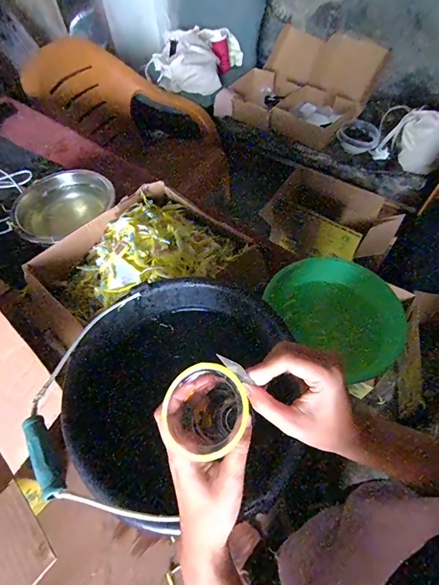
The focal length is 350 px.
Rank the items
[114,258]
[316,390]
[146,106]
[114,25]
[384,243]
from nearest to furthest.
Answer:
[316,390], [114,258], [384,243], [146,106], [114,25]

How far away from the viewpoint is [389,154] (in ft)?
4.59

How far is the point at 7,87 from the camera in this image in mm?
1241

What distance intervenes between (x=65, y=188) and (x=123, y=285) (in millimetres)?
381

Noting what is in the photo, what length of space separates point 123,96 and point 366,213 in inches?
44.74

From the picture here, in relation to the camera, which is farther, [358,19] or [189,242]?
[358,19]

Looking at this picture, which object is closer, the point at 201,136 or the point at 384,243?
the point at 384,243

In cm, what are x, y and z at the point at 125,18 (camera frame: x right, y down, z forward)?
(-56.7, -166.1, 209.2)

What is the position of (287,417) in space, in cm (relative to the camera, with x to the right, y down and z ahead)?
(5.4, 9.9, 27.4)

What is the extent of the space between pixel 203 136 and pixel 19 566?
157.1cm

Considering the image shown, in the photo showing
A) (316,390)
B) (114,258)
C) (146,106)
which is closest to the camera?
(316,390)

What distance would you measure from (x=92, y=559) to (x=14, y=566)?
0.520 feet

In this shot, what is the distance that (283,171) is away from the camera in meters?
1.50

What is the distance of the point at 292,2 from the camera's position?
163.4cm

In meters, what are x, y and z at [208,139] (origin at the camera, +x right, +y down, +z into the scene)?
(-0.050, -0.694, 1.568)

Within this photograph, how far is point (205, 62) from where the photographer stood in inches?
55.08

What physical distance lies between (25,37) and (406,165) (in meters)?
1.81

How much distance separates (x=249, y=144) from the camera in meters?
1.54

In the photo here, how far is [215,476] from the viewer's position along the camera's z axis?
0.27m

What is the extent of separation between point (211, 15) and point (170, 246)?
1946mm

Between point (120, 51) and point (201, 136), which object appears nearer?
point (201, 136)

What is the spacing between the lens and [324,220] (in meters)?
1.23

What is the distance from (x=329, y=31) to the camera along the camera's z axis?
157.4 centimetres
